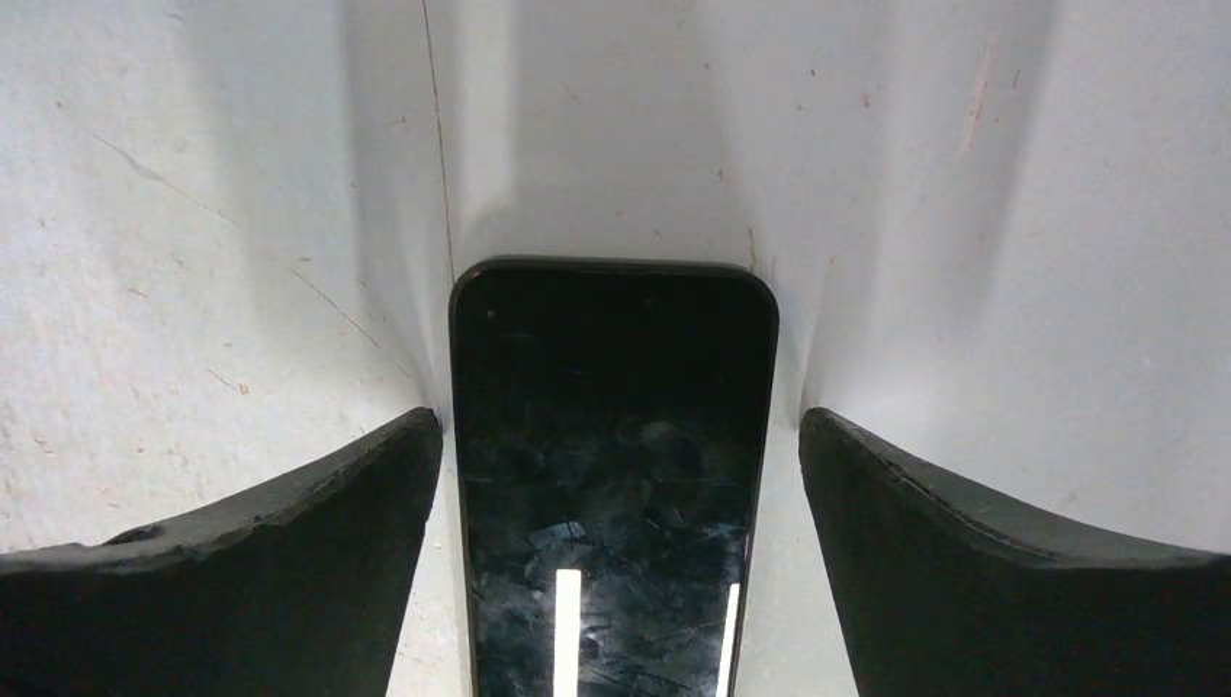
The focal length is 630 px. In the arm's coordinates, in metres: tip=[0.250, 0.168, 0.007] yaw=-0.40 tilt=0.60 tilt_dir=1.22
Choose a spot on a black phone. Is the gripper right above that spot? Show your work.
Black phone: at (613, 352)
Spot straight below the gripper: (617, 424)
Gap right in the image ≈ -0.001 m
Gap up in the image ≈ 0.019 m
Image right, in the arm's axes = (cos(yaw), sin(yaw)) = (cos(-0.40), sin(-0.40)) = (0.921, -0.389)
Image up, in the arm's axes = (-sin(yaw), cos(yaw)) = (0.389, 0.921)
Move = gap right × image right + gap up × image up = -0.001 × (0.921, -0.389) + 0.019 × (0.389, 0.921) = (0.006, 0.018) m
Target = tip + move = (0.250, 0.168) + (0.006, 0.018) = (0.256, 0.186) m
Length of the move = √(0.006² + 0.018²) = 0.019 m
Lined up (within 0.02 m)? 0.019 < 0.02, so yes
